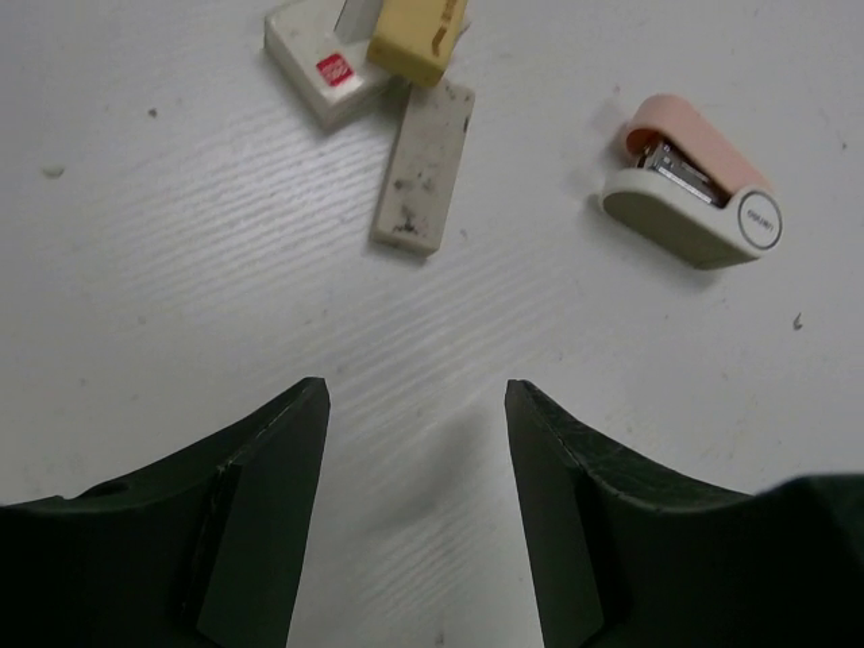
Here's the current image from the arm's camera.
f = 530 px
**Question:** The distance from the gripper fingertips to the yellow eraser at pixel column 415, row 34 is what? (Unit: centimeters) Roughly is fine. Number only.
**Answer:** 10

